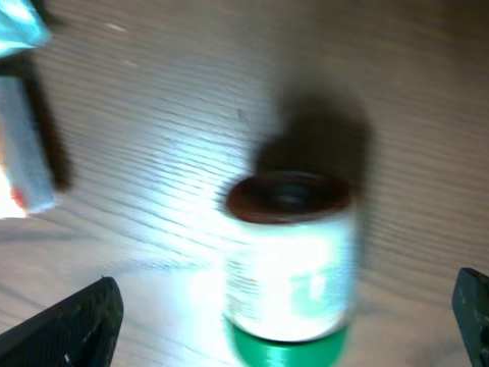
### how much to move the arm left or right and up or down so it lines up with the teal packet
Give it in mm.
Left 130 millimeters; up 73 millimeters.

### How far forward, along the gripper's axis, is the teal packet from the tips of the jaws, in mm?
About 96 millimeters.

